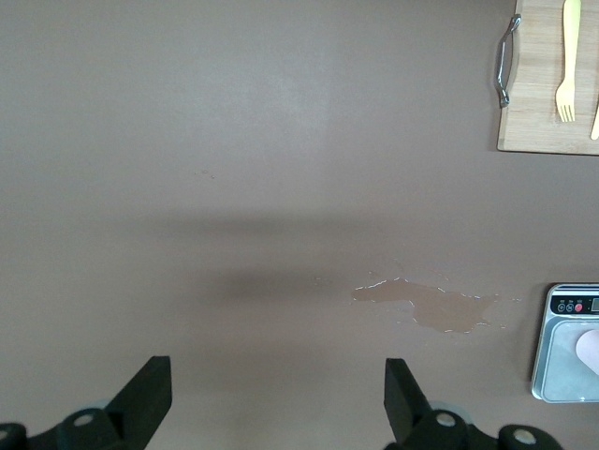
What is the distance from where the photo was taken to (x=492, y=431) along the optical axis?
62.7 centimetres

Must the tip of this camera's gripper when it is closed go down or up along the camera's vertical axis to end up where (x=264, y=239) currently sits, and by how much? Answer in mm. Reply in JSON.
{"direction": "up", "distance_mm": 47}

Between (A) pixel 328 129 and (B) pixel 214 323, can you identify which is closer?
(A) pixel 328 129

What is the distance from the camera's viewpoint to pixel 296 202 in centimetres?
51.7

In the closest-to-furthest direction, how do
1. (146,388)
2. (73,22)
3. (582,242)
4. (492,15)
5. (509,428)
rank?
1. (509,428)
2. (146,388)
3. (73,22)
4. (492,15)
5. (582,242)

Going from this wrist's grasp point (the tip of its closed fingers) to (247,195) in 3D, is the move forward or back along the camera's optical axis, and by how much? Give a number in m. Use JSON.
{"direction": "forward", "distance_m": 0.345}

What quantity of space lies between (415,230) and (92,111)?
0.47m

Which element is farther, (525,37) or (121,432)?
(525,37)

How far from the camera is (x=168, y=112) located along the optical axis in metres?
0.48

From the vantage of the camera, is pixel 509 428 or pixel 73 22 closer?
pixel 509 428

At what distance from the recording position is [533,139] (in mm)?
521

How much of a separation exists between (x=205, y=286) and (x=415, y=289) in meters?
0.32

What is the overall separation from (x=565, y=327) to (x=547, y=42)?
42.2cm

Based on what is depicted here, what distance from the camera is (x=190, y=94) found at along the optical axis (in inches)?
18.70

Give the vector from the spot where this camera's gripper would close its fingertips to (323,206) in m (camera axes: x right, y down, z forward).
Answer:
(0.040, -0.094, 0.357)

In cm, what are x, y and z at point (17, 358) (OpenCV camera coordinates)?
(-41.9, 19.0, 52.9)

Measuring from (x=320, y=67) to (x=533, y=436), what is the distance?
0.47m

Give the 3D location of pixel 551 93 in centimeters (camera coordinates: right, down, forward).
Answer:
(35.2, -19.2, 50.8)

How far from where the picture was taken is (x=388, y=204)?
1.736 feet

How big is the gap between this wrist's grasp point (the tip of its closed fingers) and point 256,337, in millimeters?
408

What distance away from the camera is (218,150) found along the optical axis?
493mm

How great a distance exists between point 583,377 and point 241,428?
56.1 cm

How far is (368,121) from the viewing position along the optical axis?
502 millimetres

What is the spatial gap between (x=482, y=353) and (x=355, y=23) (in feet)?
1.78

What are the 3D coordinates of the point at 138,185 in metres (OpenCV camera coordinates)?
(-0.223, -0.060, 0.493)

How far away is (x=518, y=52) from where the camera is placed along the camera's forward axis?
1.625 ft

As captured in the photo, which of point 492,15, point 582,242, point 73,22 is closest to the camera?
point 73,22
